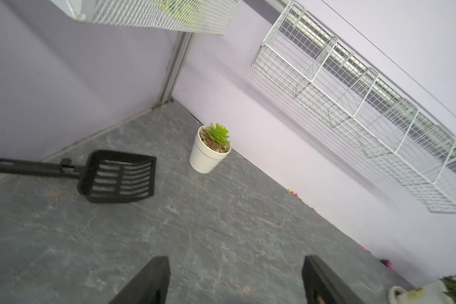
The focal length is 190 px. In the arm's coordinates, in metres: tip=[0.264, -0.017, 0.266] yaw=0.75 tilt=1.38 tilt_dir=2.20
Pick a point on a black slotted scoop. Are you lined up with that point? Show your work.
Black slotted scoop: pixel (118, 178)
Going straight down, the gripper lands: below the image
Error right in the image ~ -0.099 m
Error up in the image ~ 0.214 m
Image right, in the arm's axes = (cos(yaw), sin(yaw)) = (cos(0.75), sin(0.75)) = (0.732, 0.682)
Image up, in the arm's axes = (-sin(yaw), cos(yaw)) = (-0.682, 0.732)
Move = error right * image right + error up * image up = -0.099 * (0.732, 0.682) + 0.214 * (-0.682, 0.732) = (-0.218, 0.089) m
Goal = tip + move = (0.264, -0.017) + (-0.218, 0.089) = (0.046, 0.072) m
Length of the move = sqrt((-0.218)**2 + 0.089**2) = 0.235 m
Lined up (within 0.02 m)? 0.235 >= 0.02, so no
